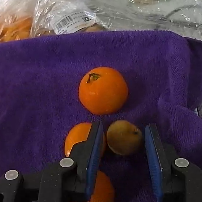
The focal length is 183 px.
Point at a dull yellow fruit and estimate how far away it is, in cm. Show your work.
Position in the image: (124, 139)
Edge pixels: (108, 127), (138, 149)
Apparent size = √((138 - 108)² + (149 - 127)²) = 37 px
Real size ≈ 2.7 cm
Depth = focal length · real size / apparent size = 183 · 2.7 / 37 = 13.4 cm
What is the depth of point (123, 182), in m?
0.124
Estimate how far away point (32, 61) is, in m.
0.220
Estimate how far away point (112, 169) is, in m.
0.131
